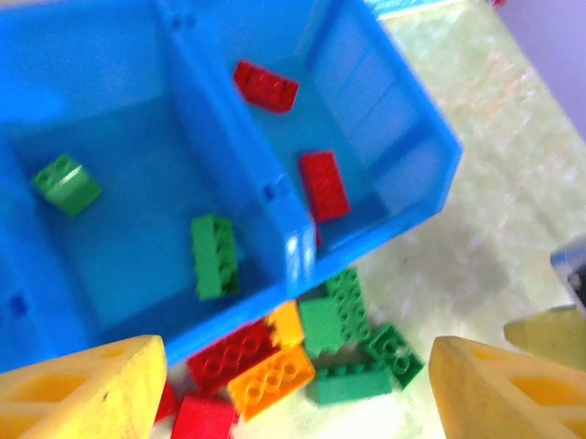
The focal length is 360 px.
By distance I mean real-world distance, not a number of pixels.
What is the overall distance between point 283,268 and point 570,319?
7.81 inches

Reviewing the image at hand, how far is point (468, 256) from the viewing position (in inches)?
15.16

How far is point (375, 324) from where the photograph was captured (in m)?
0.336

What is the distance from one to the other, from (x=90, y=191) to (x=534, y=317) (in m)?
0.361

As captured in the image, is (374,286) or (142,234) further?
(374,286)

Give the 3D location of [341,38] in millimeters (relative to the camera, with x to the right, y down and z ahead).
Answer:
(44, -166, 328)

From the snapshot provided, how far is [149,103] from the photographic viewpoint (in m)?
0.334

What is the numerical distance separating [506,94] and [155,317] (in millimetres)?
502

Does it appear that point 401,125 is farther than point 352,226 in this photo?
No

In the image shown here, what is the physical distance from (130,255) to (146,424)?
0.237 metres

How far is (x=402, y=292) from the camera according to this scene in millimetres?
353

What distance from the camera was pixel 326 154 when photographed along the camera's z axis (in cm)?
34.7

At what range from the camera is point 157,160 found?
0.323m

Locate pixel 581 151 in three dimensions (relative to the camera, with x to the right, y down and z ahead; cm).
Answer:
(39.1, -9.2, 48.2)

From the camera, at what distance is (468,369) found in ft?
0.256

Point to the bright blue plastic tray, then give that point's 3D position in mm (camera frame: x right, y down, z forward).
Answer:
(403, 128), at (94, -78, 307)

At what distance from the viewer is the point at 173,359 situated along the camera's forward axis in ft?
0.776
